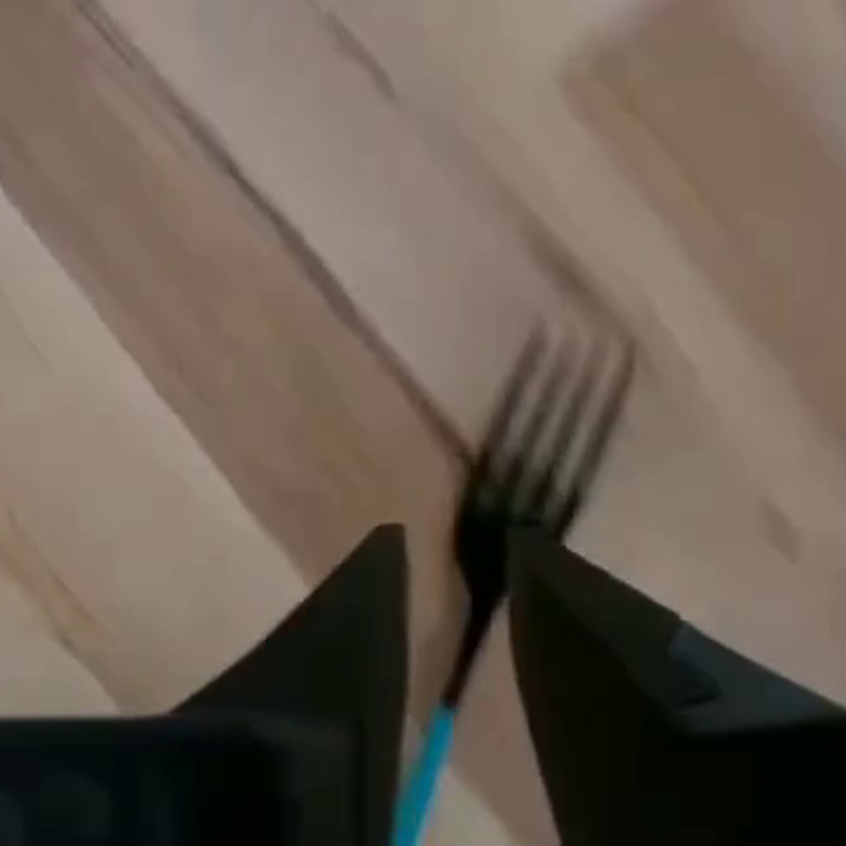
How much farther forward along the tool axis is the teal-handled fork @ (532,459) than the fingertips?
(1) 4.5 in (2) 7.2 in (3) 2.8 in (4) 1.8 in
(4)
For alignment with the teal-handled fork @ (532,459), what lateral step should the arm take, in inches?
0.7 in right
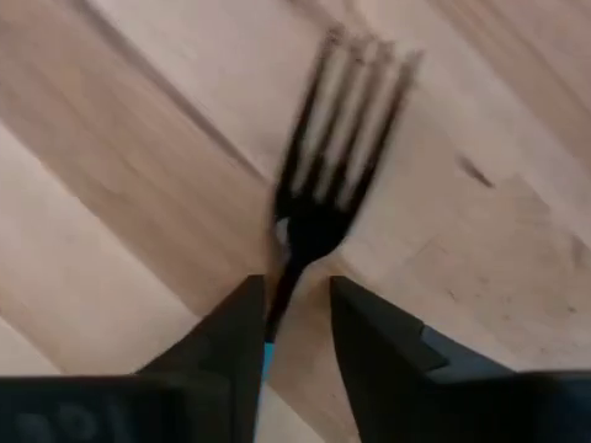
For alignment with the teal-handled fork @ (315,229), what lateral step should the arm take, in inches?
0.1 in right
